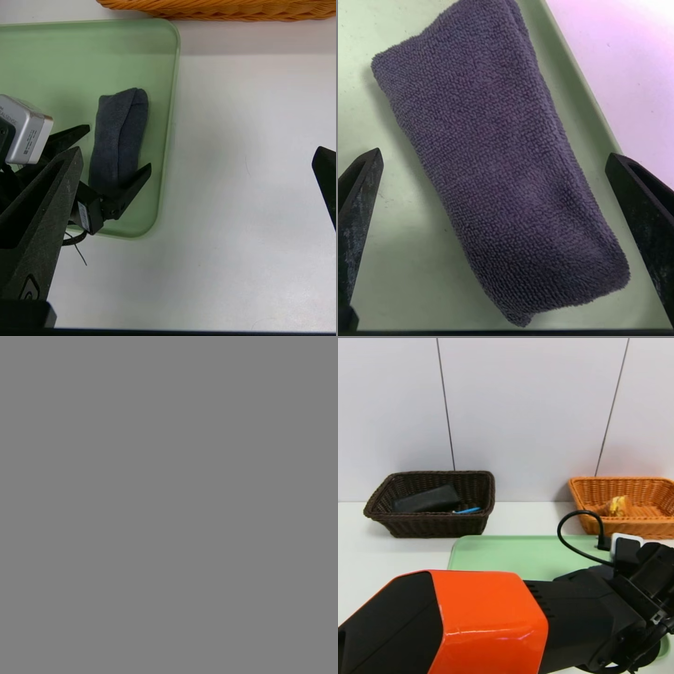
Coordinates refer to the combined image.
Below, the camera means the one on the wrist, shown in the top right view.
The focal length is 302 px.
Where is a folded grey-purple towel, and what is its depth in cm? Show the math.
Pixel: (499, 178)
Endpoints: (436, 18), (560, 307)
Span in the image = √((560 − 436)² + (307 − 18)²) = 314 px
Physical span ≈ 11.2 cm
Depth = focal length × physical span ÷ span in the image = 302 × 11.2 ÷ 314 = 10.8 cm
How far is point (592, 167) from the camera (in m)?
0.15
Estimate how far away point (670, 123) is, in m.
0.16
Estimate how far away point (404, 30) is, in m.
0.15
